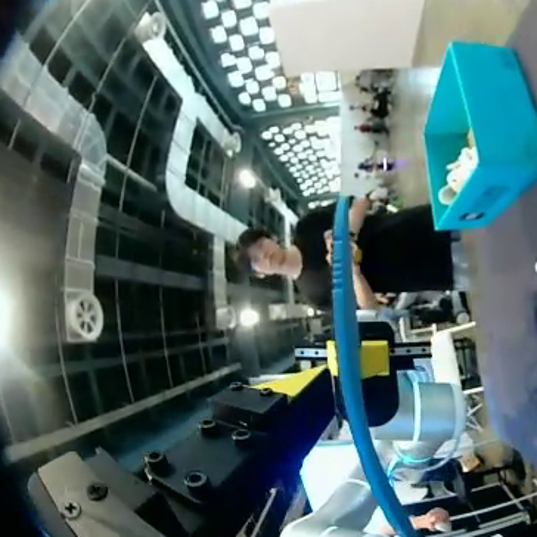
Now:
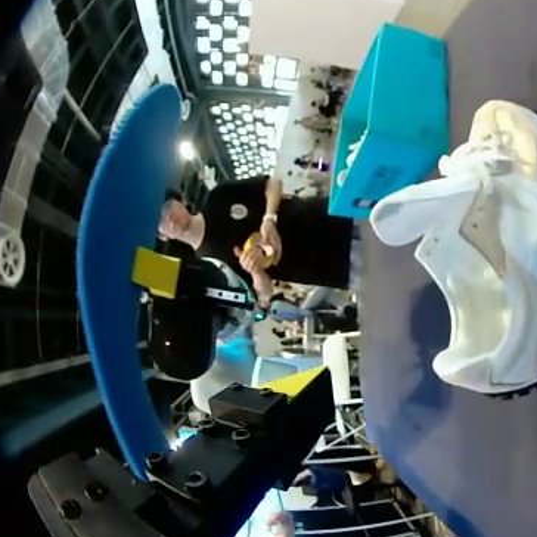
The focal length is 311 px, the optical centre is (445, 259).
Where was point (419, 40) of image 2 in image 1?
[491, 53]
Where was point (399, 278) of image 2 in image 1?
[516, 281]
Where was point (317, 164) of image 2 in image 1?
[382, 165]
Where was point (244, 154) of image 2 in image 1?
[305, 169]
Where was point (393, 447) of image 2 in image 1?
[522, 433]
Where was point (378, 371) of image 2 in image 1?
[500, 366]
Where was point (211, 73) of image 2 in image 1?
[252, 102]
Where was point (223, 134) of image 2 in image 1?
[280, 156]
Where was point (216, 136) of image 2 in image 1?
[273, 159]
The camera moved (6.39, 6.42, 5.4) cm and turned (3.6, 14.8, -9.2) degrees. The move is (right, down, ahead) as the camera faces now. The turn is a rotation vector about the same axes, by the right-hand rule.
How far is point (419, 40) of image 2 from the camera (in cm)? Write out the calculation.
Same point in image 1: (491, 53)
Lens distortion: too large to triangulate
Depth by eye ≈ 50.7 cm
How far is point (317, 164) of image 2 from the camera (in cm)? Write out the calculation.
Same point in image 1: (382, 165)
Lens distortion: too large to triangulate
Depth by eye ≈ 652.4 cm
